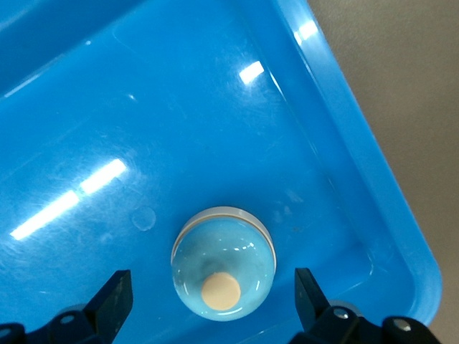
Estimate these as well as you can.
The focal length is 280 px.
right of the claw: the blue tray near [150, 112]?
No
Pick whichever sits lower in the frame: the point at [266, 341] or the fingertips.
The point at [266, 341]
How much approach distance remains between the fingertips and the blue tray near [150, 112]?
0.6 in
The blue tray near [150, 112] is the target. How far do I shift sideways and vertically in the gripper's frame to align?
1.5 in to the left and 3.7 in up
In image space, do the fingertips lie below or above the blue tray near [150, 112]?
Below
